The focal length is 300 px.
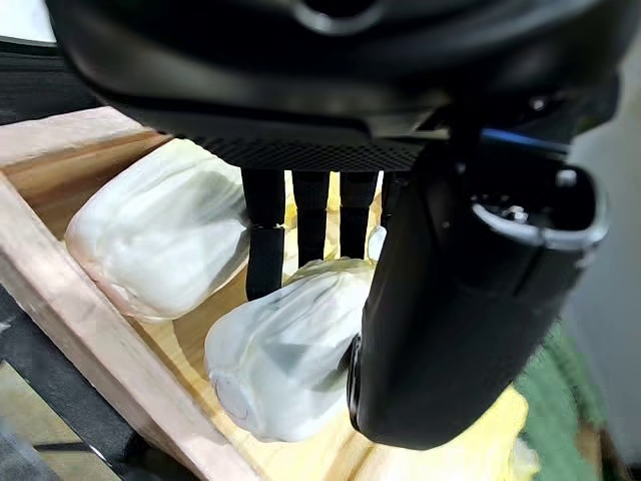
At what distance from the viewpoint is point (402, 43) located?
3.9cm

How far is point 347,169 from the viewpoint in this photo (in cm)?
8.5

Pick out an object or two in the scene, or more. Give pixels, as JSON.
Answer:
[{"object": "cabbage", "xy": [285, 351]}]

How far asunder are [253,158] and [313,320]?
0.184ft

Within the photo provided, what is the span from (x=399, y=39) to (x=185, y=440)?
16.0 cm

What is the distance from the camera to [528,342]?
2.02 inches

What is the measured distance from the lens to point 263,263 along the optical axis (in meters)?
0.14

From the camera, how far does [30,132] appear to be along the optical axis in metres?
0.12

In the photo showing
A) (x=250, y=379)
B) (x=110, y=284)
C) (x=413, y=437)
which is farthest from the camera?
(x=110, y=284)

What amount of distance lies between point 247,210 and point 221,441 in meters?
0.11

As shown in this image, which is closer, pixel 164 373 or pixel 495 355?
pixel 495 355

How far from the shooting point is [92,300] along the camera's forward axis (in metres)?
0.12

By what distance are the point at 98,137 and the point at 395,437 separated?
0.559 ft

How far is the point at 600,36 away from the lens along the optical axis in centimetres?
3.8

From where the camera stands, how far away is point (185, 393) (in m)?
0.14

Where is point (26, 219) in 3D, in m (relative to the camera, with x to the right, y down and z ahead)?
(-0.123, -0.013, 0.119)

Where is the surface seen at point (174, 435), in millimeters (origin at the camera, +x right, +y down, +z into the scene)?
(-69, 77, 129)

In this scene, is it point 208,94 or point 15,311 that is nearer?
point 208,94
